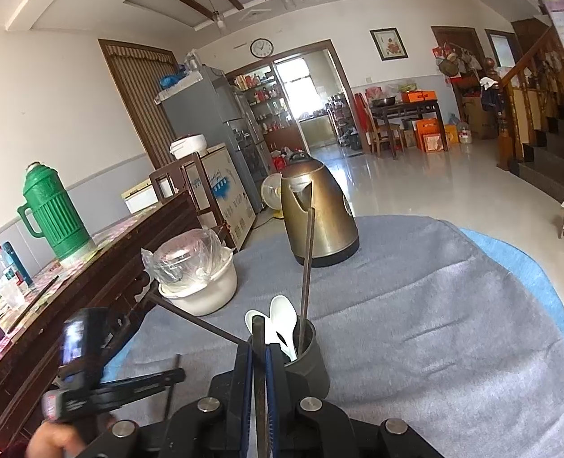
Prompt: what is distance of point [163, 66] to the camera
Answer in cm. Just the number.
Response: 291.8

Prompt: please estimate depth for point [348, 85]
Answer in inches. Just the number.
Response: 153.0

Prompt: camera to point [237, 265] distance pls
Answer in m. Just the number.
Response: 0.699

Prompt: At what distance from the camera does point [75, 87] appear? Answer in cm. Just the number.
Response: 152.4

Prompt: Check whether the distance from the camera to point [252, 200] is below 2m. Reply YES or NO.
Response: NO

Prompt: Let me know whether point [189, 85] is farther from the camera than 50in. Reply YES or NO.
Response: YES

